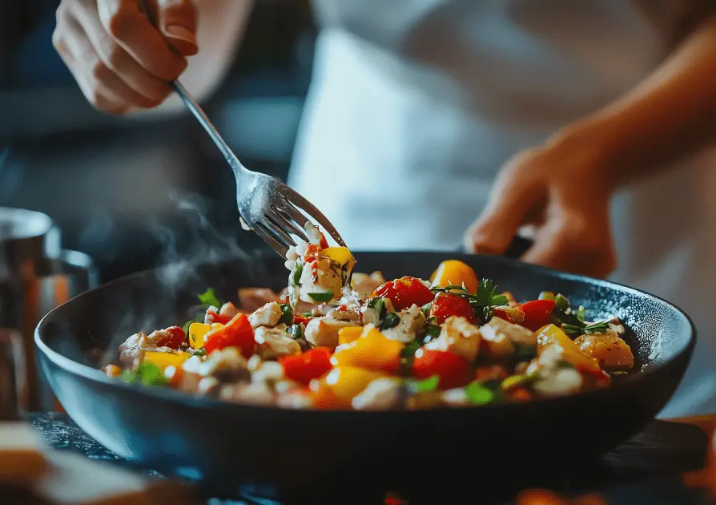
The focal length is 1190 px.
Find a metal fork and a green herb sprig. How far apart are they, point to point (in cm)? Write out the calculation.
Metal fork: at (263, 194), depth: about 57.4 cm
Green herb sprig: at (479, 297), depth: about 51.9 cm
Gap across the image: about 10.9 cm
Depth gap = 57.4 - 51.9 = 5.5 cm
Straight-line distance = sqrt(gap across the image^2 + depth gap^2) = sqrt(10.9^2 + 5.5^2) = 12.2 cm
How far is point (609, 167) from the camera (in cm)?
68.8
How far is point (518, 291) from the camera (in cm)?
60.2
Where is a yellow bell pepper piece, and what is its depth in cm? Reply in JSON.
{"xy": [371, 353], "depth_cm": 45.7}
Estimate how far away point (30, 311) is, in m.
0.651
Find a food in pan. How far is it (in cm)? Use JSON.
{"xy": [376, 343], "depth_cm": 46.2}
